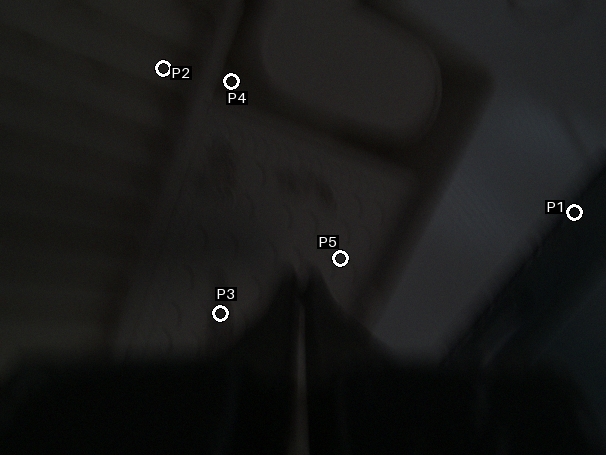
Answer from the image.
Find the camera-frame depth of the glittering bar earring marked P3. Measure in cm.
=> Looks like 16.1cm.
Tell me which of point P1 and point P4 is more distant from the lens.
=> Point P1 is deeper.
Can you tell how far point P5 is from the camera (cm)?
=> Depth: 17.6cm.
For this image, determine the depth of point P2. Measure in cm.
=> 12.6cm, roughly.
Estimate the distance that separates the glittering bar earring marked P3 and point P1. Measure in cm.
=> They're about 34.8cm apart.
